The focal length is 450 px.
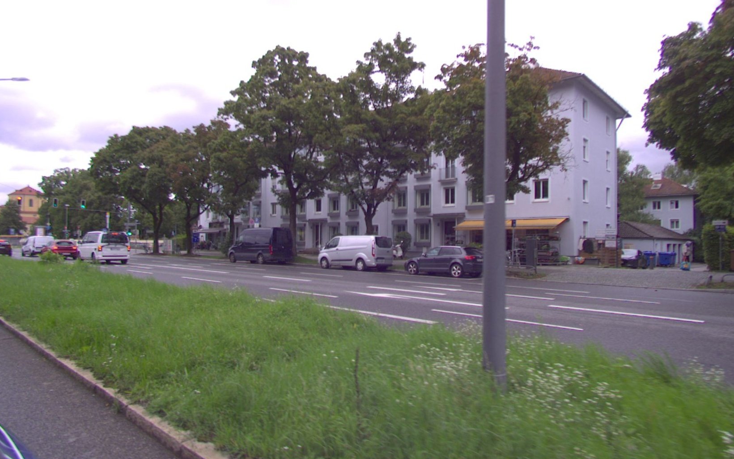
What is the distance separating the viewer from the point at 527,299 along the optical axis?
11795 millimetres

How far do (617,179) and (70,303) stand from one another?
37.8 metres

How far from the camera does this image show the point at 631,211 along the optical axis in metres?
62.6

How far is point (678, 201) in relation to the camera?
63.4 meters

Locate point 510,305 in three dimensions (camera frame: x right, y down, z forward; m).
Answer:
(3.39, 1.76, 10.56)

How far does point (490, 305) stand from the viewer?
10.5 meters

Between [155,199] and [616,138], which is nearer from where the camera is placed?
[616,138]

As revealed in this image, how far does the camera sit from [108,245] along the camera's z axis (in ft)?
88.8

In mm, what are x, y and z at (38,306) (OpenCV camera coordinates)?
(-5716, 1305, 7794)

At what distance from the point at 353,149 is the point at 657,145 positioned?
16892 mm

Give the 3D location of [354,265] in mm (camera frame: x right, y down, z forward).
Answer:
(-685, 1934, 24725)

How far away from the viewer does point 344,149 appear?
28510 mm

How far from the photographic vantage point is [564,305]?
35.2ft

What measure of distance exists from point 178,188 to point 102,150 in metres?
17.7

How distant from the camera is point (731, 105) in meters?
13.6

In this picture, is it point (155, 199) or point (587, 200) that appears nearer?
point (587, 200)

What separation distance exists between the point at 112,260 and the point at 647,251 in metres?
43.5

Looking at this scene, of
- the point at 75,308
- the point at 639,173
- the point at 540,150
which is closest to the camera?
the point at 75,308

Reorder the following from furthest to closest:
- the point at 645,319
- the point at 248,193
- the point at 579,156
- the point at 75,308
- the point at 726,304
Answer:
the point at 248,193, the point at 579,156, the point at 726,304, the point at 645,319, the point at 75,308

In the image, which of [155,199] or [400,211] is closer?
[400,211]

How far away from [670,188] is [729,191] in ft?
128

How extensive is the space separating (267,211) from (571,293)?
41596mm

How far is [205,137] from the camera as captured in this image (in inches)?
1508
